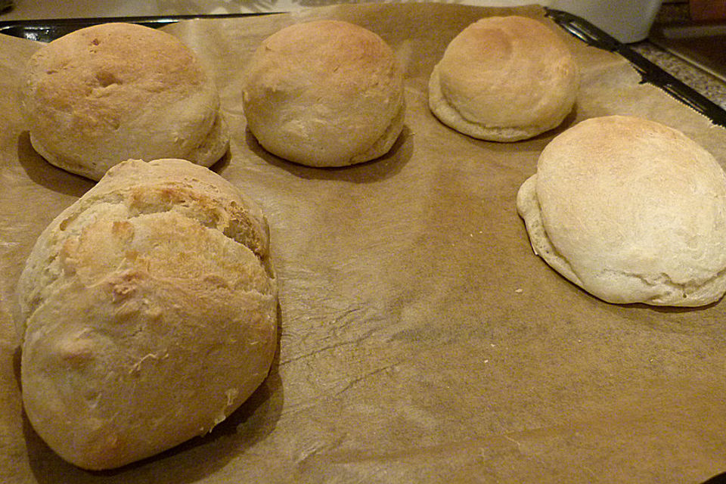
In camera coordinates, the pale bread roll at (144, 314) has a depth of 10.2 in.
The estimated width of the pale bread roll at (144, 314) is 3.7 in.
